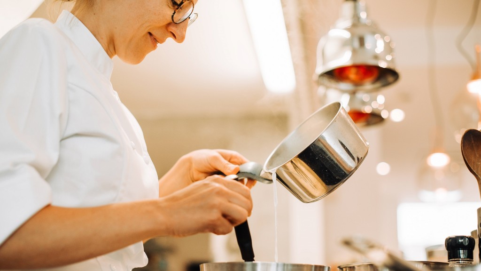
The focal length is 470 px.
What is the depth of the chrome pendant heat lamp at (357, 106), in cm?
251.8
